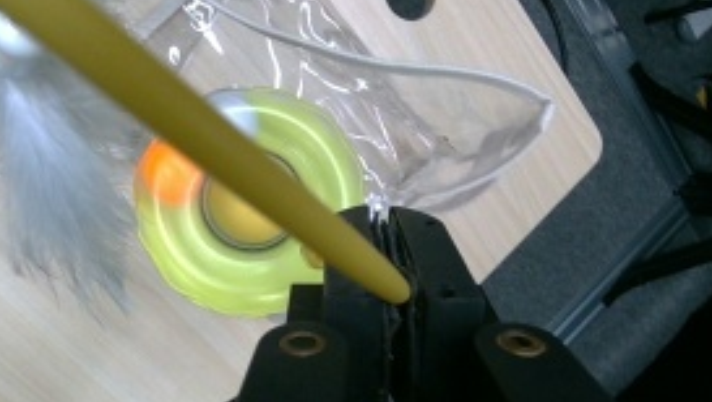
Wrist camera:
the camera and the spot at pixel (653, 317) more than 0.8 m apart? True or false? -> True.
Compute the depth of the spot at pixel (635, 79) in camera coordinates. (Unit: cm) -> 138.5 cm.
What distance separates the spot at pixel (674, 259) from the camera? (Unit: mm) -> 1339 mm.
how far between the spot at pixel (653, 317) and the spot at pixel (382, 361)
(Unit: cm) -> 160.6 cm.
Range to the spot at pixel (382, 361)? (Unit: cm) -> 8.2 cm.
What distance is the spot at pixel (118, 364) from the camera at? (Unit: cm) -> 43.4 cm.
